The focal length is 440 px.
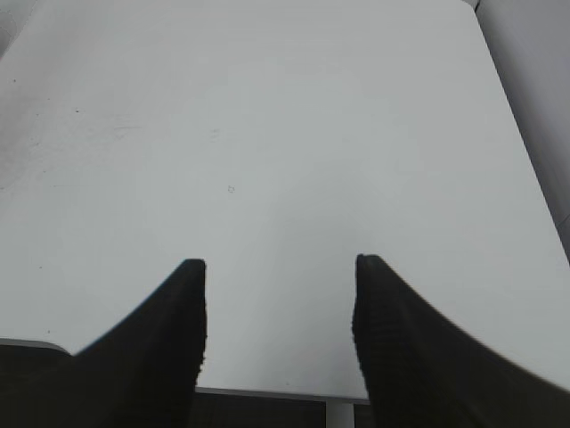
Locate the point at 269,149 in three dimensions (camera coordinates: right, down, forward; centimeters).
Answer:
(-1.9, -5.2, 46.7)

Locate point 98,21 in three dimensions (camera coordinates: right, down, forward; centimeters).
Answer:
(-25.5, -23.8, 59.7)

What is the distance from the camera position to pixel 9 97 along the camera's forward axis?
50.4cm

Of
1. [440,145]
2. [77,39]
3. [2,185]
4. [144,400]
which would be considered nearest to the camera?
[144,400]

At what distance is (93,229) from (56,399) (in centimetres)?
36.6

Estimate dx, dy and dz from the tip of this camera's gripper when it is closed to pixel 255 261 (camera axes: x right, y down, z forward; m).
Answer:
(-0.027, 0.031, 0.264)

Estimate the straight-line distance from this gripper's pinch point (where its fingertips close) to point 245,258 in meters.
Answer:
0.27

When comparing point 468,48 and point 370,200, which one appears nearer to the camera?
point 370,200

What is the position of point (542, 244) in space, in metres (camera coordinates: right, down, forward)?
(0.237, 0.044, 0.409)

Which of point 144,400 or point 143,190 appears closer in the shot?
point 144,400

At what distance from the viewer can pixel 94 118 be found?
48.8cm

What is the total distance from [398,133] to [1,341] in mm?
418

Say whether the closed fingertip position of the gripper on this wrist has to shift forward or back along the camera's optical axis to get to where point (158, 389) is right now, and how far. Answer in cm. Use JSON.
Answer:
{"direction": "back", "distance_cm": 4.5}

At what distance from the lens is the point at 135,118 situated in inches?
19.28

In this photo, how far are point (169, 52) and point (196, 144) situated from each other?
16.9 cm

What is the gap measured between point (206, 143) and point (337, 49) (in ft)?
0.77

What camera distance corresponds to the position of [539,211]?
0.43 meters

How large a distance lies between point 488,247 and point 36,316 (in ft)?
1.28

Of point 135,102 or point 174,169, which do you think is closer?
point 174,169

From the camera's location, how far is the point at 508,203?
43.6 cm

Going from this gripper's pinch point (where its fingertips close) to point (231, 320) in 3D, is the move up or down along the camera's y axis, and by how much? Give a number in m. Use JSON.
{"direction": "down", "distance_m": 0.073}

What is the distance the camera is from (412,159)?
0.47 metres

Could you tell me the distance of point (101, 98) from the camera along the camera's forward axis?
508 mm

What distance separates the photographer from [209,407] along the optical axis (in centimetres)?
33.0

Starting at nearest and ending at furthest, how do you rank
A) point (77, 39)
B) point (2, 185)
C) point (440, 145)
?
point (2, 185) → point (440, 145) → point (77, 39)

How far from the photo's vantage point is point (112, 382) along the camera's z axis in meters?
0.07

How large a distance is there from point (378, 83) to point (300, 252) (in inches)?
10.30
